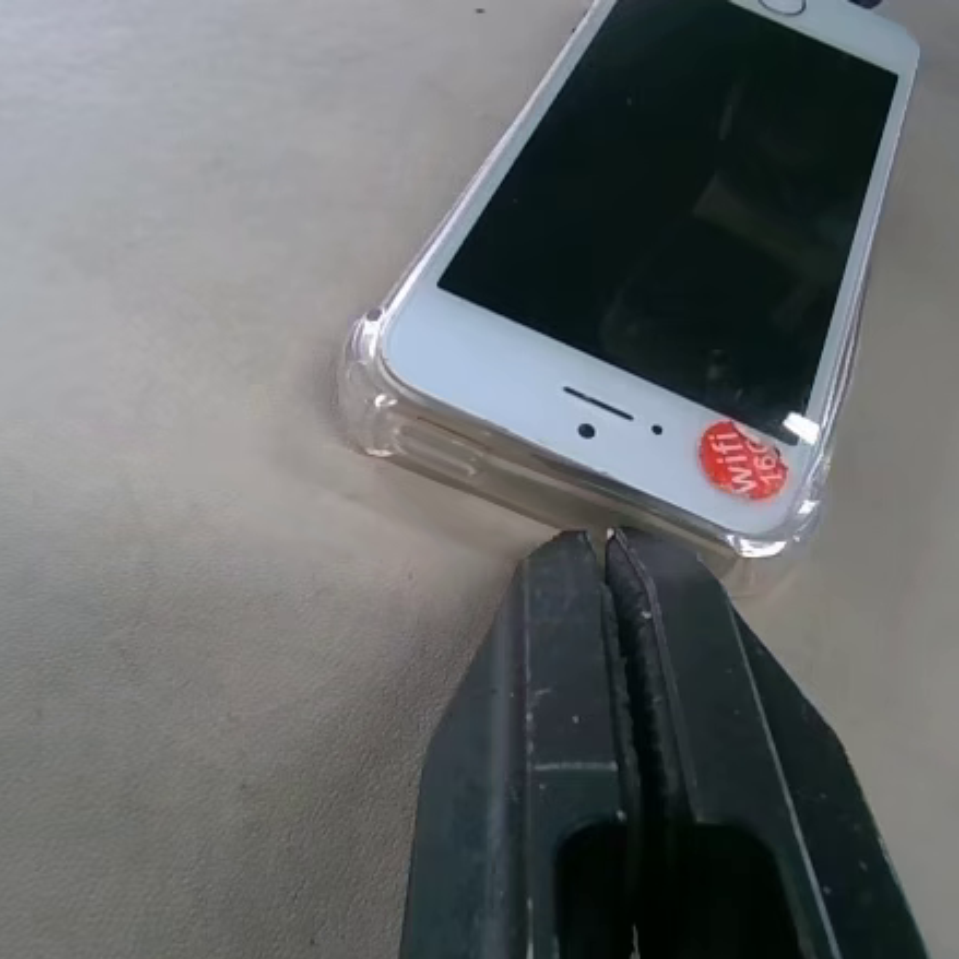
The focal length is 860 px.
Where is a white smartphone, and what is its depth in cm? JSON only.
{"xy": [636, 293], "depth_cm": 11.9}
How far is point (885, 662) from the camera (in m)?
0.11
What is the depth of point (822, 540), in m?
0.12
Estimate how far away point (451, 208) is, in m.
0.13
